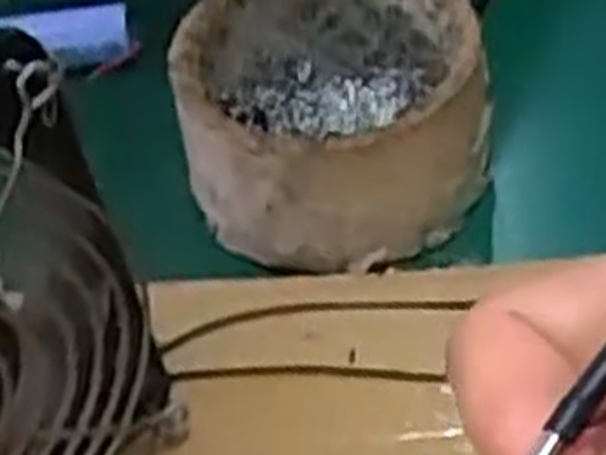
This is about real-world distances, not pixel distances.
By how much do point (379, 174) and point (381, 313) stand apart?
3.6 cm

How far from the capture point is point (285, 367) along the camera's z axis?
1.119ft

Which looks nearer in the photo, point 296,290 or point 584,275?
point 584,275

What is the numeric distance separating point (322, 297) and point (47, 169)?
0.100 m

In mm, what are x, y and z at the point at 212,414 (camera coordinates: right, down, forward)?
(-22, 47, 332)

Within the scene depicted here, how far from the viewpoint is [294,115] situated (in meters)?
0.387

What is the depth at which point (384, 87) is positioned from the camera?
15.57 inches

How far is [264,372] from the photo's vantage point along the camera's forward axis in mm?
340

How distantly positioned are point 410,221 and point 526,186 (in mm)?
203

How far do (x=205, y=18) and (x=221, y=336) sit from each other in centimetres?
9.4

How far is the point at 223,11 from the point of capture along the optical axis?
0.390 m

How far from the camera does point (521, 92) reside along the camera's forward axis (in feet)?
1.674

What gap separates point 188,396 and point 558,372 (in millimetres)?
147

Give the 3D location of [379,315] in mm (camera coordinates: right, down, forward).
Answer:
(20, 23, 347)

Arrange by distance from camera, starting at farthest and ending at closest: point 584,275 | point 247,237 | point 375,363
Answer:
point 247,237 → point 375,363 → point 584,275

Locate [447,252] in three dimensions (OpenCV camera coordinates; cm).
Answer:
(4.1, 0.7, 37.2)

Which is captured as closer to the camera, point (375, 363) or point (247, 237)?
point (375, 363)

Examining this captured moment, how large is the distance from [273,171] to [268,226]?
0.024 metres

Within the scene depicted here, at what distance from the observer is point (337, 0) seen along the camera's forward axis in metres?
0.405

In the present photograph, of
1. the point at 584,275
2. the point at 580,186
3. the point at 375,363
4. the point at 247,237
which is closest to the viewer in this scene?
the point at 584,275

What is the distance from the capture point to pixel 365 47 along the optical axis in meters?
0.415

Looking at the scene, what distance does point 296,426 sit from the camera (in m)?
0.327
